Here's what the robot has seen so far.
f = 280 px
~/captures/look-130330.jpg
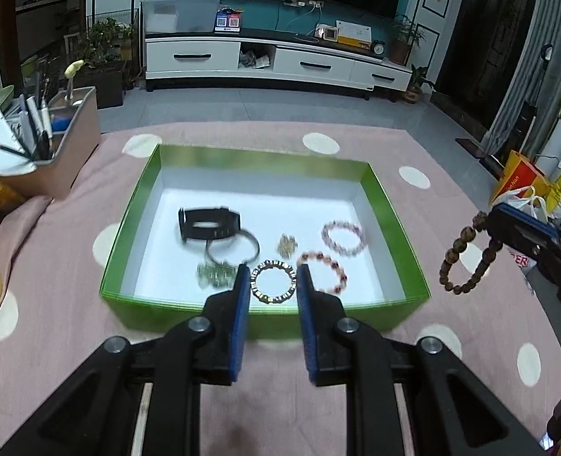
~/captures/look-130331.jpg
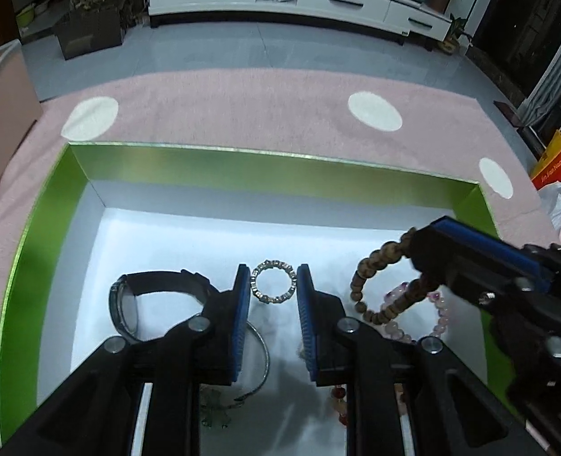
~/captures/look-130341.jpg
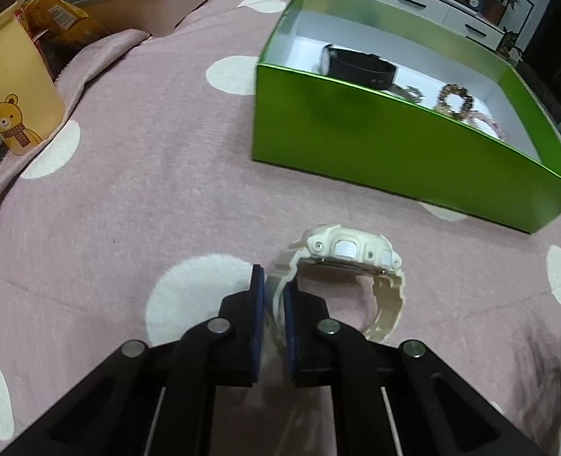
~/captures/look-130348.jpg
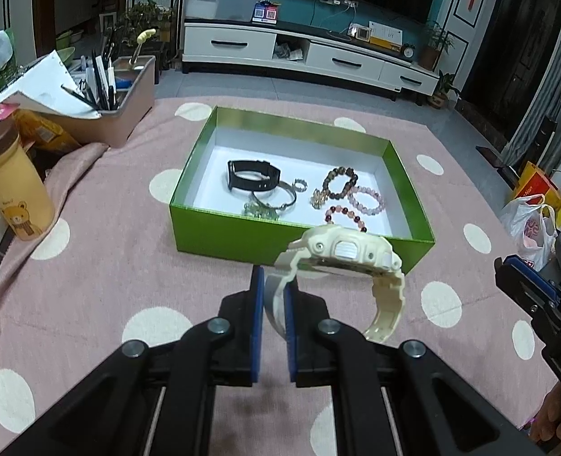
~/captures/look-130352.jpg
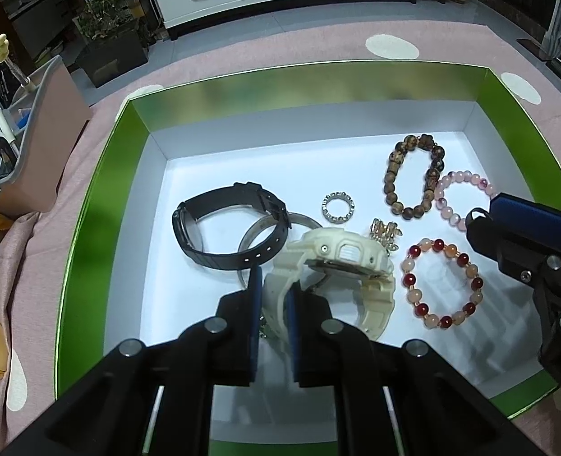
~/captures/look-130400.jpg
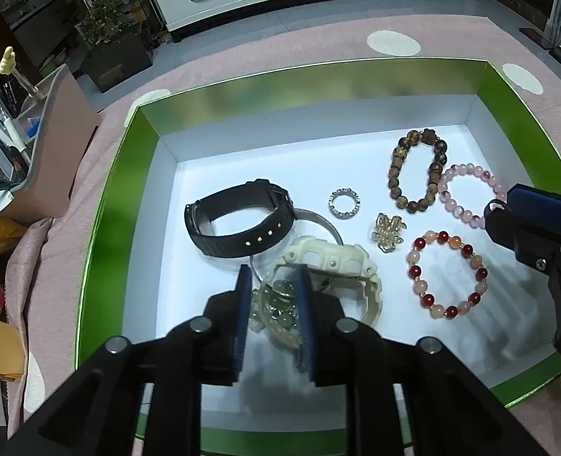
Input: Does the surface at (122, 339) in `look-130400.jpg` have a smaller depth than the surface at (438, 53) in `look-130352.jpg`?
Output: Yes.
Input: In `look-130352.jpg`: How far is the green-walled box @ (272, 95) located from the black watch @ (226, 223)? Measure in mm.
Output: Approx. 94 millimeters.
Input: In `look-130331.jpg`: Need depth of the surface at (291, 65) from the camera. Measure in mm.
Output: Approx. 1131 millimeters.
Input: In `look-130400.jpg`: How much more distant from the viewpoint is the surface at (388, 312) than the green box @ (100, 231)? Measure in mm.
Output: Approx. 23 millimeters.
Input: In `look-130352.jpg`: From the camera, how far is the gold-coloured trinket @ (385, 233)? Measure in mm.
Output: Approx. 159 millimeters.
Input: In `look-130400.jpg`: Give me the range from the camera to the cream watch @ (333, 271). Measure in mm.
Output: Approx. 140 millimeters.
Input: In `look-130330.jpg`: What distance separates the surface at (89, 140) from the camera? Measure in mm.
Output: Approx. 362 millimeters.
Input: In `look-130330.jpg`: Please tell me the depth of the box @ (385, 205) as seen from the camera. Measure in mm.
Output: Approx. 309 millimeters.
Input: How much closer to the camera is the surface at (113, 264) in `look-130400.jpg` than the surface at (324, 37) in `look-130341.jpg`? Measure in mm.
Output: 123 millimeters.
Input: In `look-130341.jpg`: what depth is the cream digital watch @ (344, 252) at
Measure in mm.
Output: Approx. 107 millimeters.
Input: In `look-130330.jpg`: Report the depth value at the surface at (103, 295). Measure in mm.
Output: Approx. 172 millimeters.
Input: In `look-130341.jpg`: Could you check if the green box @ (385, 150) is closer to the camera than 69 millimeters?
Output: No.
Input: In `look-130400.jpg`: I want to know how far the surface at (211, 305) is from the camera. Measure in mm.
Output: Approx. 91 millimeters.
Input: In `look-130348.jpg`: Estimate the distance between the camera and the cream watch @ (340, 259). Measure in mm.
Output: Approx. 109 millimeters.
